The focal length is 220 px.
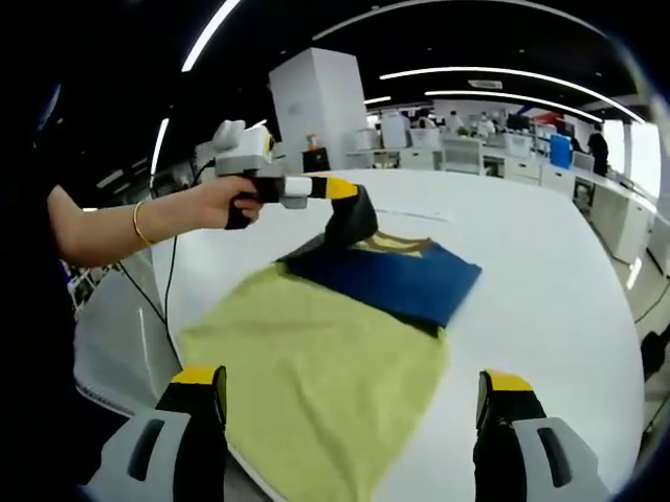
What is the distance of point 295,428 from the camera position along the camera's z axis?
166mm

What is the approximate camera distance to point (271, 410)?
0.184 metres

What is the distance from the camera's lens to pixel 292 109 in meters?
2.567

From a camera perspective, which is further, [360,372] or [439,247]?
[439,247]

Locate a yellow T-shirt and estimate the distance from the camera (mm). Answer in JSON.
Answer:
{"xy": [314, 361], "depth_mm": 232}

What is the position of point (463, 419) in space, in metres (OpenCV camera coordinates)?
(0.102, 0.134, 0.144)

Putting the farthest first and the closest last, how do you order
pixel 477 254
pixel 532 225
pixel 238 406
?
pixel 532 225 > pixel 477 254 > pixel 238 406

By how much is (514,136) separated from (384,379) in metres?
2.426

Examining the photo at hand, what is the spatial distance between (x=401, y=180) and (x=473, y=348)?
80.5 cm

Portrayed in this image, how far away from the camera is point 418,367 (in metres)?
0.203

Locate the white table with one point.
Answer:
[555,272]

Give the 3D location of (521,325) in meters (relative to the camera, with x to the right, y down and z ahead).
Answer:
(0.215, 0.070, 0.206)

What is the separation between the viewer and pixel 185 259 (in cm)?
57.8

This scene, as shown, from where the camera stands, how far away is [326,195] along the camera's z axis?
0.246 meters

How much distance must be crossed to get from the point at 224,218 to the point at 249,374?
19.0 centimetres

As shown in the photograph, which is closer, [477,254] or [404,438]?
[404,438]

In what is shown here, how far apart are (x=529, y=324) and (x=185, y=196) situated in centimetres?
44.0

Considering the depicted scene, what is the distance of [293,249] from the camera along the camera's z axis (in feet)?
1.571

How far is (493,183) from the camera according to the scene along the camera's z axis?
0.711 meters
